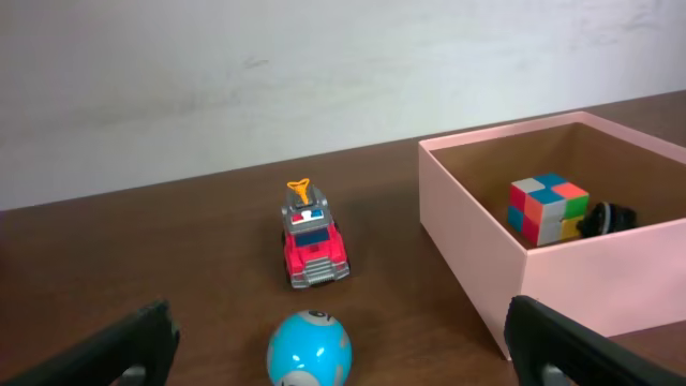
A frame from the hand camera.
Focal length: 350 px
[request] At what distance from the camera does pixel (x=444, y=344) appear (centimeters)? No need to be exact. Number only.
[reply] 28
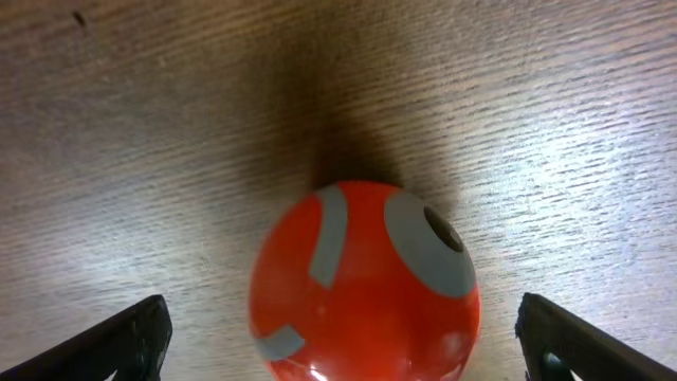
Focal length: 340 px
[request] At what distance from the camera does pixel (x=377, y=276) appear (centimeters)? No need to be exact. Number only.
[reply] 7
